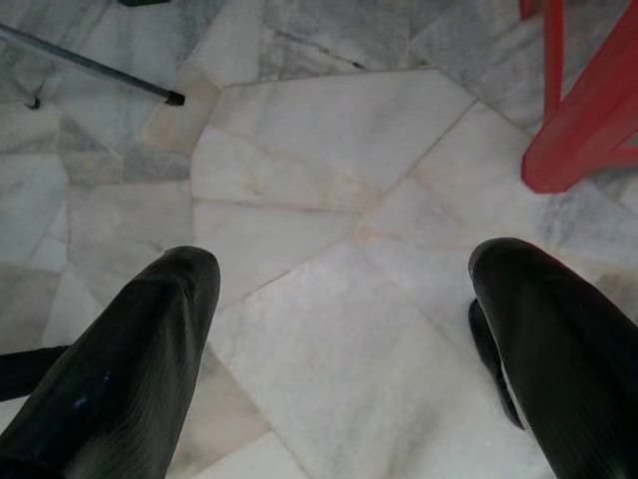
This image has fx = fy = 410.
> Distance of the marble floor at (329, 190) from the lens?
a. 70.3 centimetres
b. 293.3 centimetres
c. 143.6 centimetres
a. 70.3 centimetres
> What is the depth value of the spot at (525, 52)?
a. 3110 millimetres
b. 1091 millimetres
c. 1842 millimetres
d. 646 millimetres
d. 646 millimetres
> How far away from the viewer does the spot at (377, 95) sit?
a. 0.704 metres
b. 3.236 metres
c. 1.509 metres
a. 0.704 metres
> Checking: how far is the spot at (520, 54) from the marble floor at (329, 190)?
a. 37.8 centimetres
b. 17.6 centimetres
a. 37.8 centimetres
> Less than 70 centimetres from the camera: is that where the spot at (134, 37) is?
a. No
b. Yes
a. No
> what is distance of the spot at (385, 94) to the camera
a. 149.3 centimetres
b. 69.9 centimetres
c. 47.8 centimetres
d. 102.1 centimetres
b. 69.9 centimetres
